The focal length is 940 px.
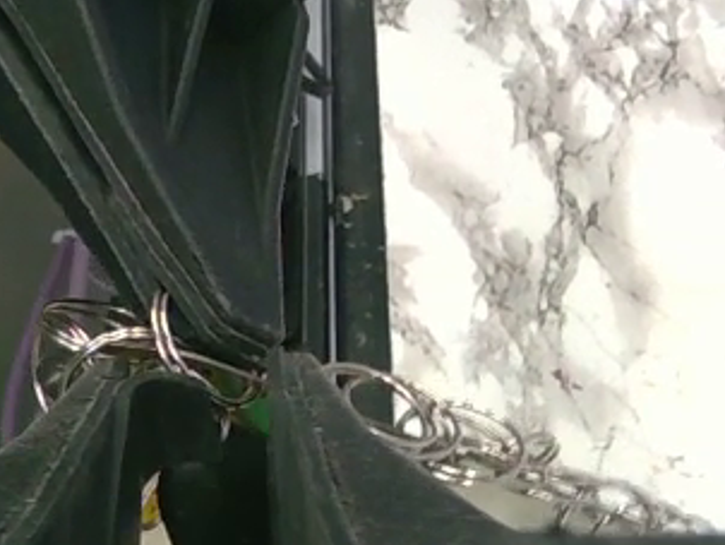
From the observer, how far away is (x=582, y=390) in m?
0.42

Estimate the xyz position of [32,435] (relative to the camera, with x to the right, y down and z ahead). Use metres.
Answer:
(-0.037, 0.018, 0.102)

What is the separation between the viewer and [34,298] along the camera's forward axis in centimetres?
53.2

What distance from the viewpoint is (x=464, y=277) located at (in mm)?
468

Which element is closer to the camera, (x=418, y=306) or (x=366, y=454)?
(x=366, y=454)

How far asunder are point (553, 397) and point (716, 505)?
0.08m

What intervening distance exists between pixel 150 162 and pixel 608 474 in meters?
0.30

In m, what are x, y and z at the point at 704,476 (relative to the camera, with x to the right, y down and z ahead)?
(0.132, 0.079, 0.387)

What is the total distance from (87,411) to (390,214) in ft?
1.30

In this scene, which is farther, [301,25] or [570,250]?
[570,250]

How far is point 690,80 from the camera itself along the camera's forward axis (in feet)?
1.63

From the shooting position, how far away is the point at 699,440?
395 mm

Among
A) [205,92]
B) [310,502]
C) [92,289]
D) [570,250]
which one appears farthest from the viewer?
[92,289]

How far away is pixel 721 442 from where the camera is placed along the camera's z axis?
1.289 feet

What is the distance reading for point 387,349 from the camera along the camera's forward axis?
0.46 metres

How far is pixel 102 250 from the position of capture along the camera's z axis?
14.9cm

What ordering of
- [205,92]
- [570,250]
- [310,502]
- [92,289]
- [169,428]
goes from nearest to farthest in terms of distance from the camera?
[310,502] → [169,428] → [205,92] → [570,250] → [92,289]

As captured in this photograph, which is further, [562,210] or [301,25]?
[562,210]

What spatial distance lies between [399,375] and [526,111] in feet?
0.55

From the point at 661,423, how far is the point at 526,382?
57 millimetres

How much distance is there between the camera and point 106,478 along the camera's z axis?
4.52 inches

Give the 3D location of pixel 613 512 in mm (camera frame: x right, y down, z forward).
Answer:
(97, 94, 387)

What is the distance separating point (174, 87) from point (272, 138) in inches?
0.89
